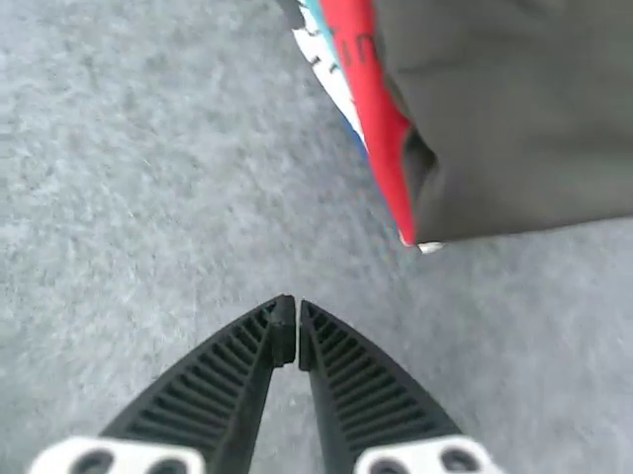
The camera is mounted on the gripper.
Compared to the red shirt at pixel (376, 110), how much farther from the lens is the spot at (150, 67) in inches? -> 3.1 in
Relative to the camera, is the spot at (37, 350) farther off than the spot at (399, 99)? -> yes
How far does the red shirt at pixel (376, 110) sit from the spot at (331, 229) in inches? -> 3.4 in
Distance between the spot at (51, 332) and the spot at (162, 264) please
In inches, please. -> 3.0 in
